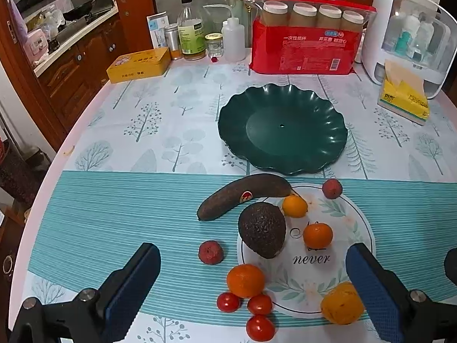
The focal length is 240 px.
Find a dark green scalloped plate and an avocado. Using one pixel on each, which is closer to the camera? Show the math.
Dark green scalloped plate: pixel (287, 130), depth ≈ 43.8 cm
Avocado: pixel (262, 225), depth ≈ 27.6 cm
Depths: 27.6 < 43.8
Closer: avocado
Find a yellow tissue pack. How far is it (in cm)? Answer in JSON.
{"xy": [402, 94], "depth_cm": 45.4}
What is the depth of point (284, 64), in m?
0.542
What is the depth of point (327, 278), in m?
0.289
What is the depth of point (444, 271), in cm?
27.4
